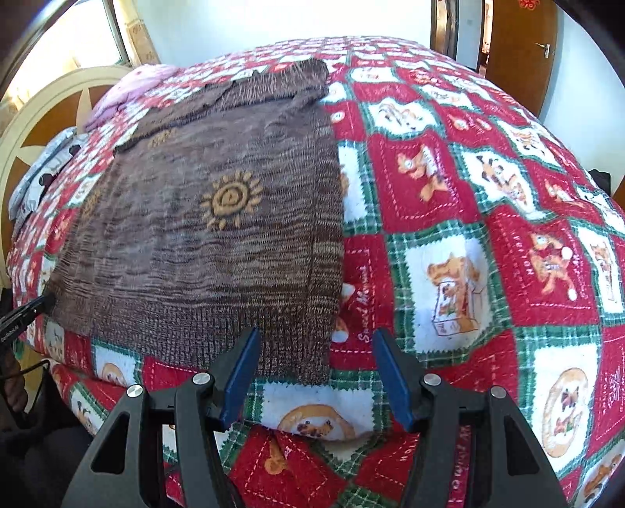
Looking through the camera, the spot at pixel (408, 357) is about 8.5cm away.
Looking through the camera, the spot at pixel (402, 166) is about 17.1cm away.
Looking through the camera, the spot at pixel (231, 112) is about 25.6cm away.
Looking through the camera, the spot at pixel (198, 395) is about 6.3cm away.
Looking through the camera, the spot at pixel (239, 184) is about 18.1cm away.
